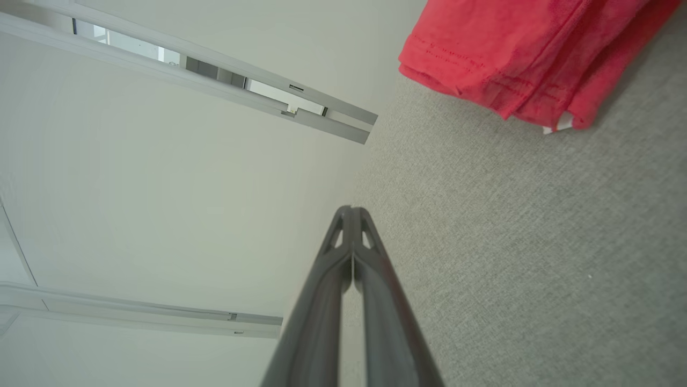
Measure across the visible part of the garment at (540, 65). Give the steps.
Physical size ≈ 12.2 cm
Opposite edges: (401, 65), (627, 65)
Apparent size = 627 − 401 = 226 px
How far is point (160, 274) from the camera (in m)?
1.011
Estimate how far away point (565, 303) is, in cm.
12.1
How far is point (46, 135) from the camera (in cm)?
66.1
